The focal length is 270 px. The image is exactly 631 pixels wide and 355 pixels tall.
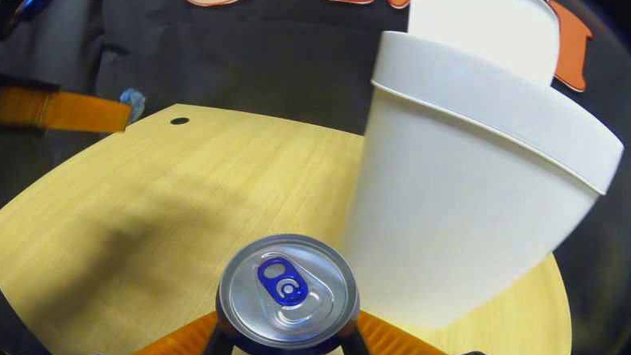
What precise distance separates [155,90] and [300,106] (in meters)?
0.54

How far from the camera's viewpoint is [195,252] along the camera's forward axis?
28.5cm

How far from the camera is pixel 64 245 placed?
226 mm

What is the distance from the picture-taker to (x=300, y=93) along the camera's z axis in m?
0.69

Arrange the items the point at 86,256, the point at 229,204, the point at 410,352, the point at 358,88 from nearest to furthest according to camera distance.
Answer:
1. the point at 410,352
2. the point at 86,256
3. the point at 229,204
4. the point at 358,88

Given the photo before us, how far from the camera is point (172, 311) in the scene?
205mm

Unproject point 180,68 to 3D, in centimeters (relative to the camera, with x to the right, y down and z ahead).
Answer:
(-43.7, -43.9, 71.7)

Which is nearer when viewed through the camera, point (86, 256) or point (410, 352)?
point (410, 352)

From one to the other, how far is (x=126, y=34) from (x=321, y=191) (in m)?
0.88

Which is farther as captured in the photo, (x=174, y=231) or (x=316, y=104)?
(x=316, y=104)

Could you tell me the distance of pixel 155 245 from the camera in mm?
279

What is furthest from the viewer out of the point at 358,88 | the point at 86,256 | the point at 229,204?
the point at 358,88

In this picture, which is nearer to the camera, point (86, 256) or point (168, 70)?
point (86, 256)

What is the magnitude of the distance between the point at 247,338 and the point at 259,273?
0.03 m

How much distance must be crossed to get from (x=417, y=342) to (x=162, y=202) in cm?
39.6

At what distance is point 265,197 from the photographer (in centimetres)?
40.5

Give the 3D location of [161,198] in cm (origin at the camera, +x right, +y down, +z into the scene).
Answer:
(-24.8, 3.5, 36.1)

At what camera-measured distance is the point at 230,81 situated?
722 mm

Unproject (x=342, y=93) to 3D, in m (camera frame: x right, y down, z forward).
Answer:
(0.076, -0.255, 0.660)

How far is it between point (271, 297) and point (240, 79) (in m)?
0.76

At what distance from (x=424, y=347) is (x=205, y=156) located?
0.51 meters

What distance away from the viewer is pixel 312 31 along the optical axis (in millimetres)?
550

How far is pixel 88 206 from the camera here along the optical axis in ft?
1.00
